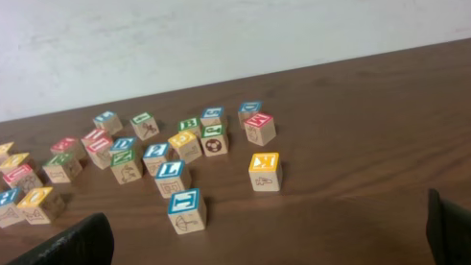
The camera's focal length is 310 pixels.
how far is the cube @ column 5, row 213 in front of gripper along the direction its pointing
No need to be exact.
Looks like 21 centimeters.
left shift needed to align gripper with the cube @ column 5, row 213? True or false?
true
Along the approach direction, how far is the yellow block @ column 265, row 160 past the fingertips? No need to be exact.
The yellow block @ column 265, row 160: 22 centimeters.
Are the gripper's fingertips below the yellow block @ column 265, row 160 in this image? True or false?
True.
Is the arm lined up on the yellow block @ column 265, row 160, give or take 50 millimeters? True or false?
false
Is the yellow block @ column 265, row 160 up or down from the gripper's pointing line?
You'd move down.
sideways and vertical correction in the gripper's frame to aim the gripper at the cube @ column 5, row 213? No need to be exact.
The gripper should go 30 centimeters to the left and 18 centimeters down.
